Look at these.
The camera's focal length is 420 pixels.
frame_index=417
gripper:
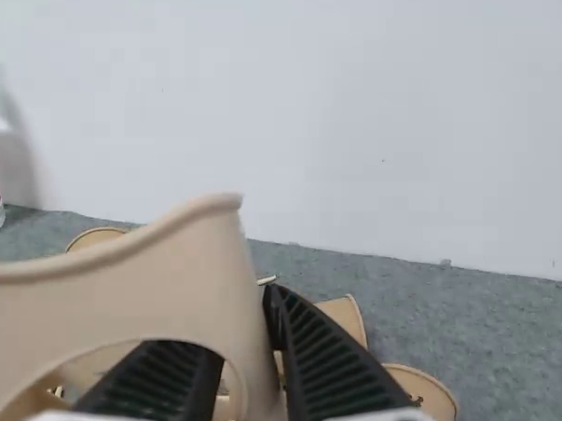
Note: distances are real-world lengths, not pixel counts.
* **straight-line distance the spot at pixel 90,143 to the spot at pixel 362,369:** 20.5 in.
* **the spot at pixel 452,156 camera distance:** 19.6 in.
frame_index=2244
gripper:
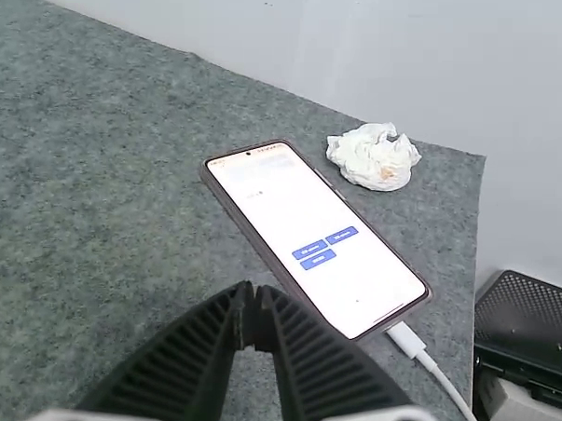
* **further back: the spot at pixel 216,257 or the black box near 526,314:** The black box near 526,314.
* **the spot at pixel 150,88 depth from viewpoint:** 13.5 in.
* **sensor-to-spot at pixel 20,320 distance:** 7.7 in.
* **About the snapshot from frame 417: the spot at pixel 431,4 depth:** 16.7 in.
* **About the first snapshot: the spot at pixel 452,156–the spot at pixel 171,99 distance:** 13.3 in.
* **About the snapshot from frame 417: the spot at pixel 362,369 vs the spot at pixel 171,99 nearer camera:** The spot at pixel 362,369.
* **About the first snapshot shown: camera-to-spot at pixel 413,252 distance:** 22.0 in.
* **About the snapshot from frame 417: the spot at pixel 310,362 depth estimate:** 3.8 in.
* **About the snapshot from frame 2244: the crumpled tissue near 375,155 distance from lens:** 12.6 in.
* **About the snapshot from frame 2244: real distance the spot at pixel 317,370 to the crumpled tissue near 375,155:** 9.8 in.
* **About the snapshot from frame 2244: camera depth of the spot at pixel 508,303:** 24.3 in.
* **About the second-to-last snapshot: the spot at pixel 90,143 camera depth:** 20.9 in.
